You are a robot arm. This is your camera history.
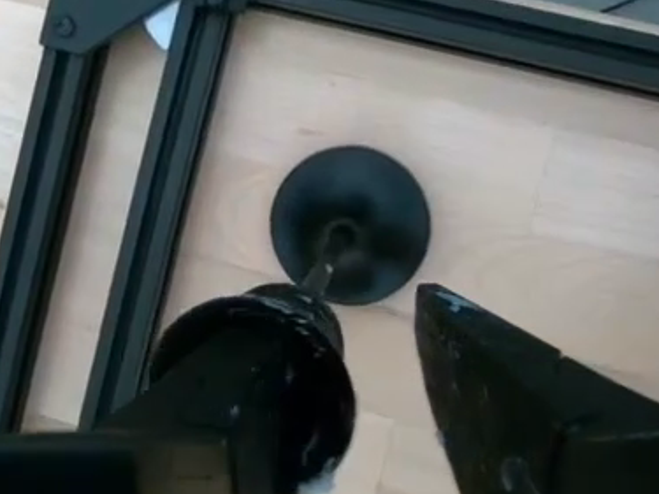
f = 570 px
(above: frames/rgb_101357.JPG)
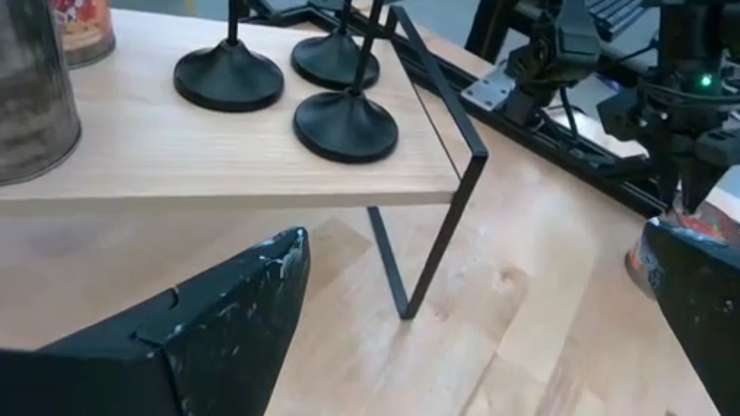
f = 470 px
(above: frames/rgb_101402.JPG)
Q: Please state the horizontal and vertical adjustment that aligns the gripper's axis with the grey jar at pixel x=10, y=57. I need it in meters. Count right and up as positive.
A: (-0.174, 0.030)
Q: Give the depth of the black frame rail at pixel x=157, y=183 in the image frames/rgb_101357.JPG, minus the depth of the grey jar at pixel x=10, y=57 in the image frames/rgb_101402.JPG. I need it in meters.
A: 0.061
